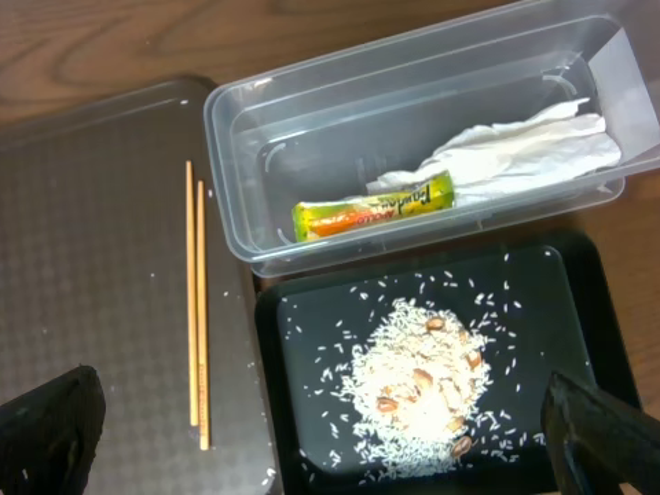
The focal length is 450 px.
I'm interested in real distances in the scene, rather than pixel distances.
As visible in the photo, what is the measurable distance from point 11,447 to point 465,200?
34.8 centimetres

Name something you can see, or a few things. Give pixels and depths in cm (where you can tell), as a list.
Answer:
- rice (415,378): 37.2 cm
- wrapper (371,211): 36.6 cm
- brown tray (61,275): 42.0 cm
- black tray (292,316): 39.2 cm
- clear tub (292,151)

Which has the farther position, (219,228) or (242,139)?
(219,228)

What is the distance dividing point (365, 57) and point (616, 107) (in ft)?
0.663

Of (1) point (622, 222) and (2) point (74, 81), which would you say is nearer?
(1) point (622, 222)

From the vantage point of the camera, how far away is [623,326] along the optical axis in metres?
0.364

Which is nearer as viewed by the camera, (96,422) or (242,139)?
(96,422)

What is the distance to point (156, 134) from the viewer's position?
42.8 centimetres

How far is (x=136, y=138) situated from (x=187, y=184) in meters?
0.074

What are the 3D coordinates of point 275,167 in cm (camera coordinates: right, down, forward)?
(-5.0, -7.4, 41.2)

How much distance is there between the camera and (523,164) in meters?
0.366

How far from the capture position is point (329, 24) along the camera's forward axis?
1.403 feet

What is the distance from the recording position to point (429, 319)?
378mm

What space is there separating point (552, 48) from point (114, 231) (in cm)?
41.6

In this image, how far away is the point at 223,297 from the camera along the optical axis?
0.400 meters

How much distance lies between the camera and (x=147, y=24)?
0.448 m

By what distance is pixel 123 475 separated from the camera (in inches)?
15.35

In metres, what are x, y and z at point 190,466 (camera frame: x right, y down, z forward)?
(-0.122, 0.191, 0.384)
